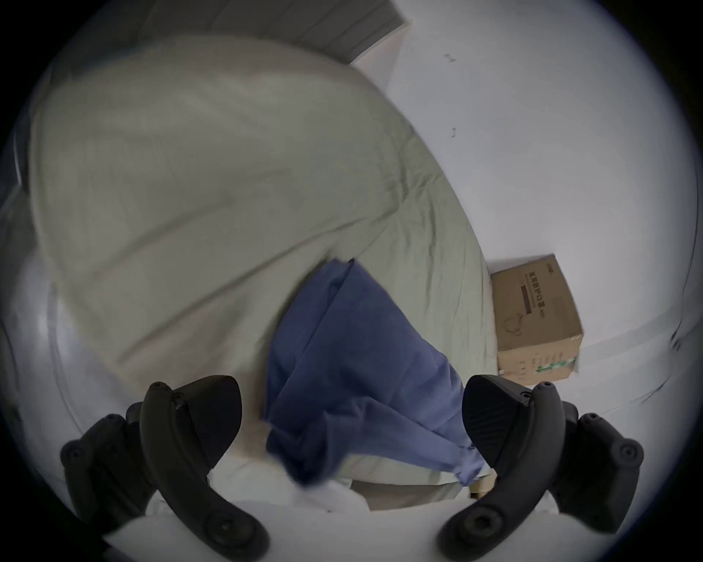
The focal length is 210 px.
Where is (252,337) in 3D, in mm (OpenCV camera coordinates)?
(-60, 34, 115)

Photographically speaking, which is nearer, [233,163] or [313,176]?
[233,163]

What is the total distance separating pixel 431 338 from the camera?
0.950 feet

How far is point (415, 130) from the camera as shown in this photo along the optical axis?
82.0cm

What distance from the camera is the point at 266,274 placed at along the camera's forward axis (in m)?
0.133

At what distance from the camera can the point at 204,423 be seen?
48mm

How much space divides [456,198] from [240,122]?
3.489 ft

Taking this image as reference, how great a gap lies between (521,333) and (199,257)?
122.4 cm

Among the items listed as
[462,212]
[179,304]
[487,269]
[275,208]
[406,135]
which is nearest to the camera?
[179,304]

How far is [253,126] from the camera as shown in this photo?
157 mm

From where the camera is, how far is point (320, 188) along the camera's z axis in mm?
200

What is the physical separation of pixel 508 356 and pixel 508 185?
0.892 meters

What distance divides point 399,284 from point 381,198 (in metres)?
0.132

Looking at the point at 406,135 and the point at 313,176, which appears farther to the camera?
the point at 406,135

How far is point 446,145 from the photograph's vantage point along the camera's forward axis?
823 millimetres

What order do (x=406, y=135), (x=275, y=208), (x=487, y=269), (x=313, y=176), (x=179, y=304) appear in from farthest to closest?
1. (x=487, y=269)
2. (x=406, y=135)
3. (x=313, y=176)
4. (x=275, y=208)
5. (x=179, y=304)

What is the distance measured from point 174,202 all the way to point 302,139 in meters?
0.169

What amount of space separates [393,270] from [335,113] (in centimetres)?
29.6

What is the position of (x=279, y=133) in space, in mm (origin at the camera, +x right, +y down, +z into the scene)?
(-78, -162, 180)

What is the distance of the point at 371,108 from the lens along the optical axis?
449 millimetres

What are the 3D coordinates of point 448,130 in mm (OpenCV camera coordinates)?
(468, -734, 763)

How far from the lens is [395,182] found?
1.172ft

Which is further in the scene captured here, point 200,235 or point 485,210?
point 485,210
